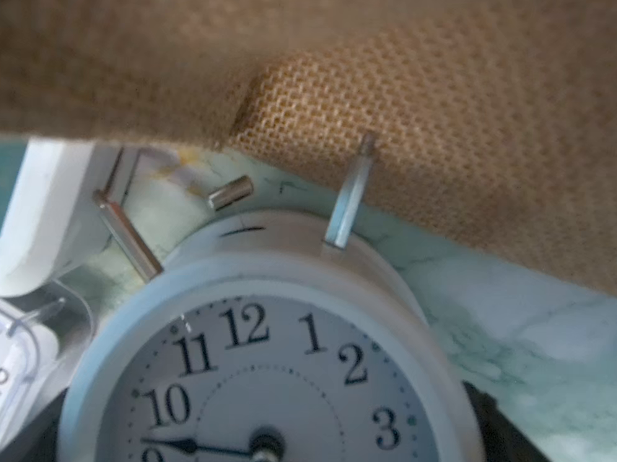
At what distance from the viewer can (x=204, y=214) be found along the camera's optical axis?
0.388ft

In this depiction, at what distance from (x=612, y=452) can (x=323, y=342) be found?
0.11m

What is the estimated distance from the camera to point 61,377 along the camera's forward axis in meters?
0.11

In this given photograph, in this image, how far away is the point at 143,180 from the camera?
11.5 centimetres

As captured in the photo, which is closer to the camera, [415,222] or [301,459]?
[301,459]

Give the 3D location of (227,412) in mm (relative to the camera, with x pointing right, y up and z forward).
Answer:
(-16, -32, 83)

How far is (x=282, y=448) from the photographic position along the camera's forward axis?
0.277 feet

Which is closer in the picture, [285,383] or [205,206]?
[285,383]

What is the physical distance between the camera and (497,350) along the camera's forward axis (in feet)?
0.43

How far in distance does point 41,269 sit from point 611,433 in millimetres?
159

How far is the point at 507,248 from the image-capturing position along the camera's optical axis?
12.2 cm

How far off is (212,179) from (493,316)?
0.09 meters

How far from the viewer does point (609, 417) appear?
13.8 centimetres

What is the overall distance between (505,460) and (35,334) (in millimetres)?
103

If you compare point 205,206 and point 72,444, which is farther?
point 205,206

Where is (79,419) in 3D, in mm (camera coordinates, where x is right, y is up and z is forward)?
(-41, -31, 74)

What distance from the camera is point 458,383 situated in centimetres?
8.1

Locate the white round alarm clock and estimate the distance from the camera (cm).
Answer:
[252, 451], 8.3 cm
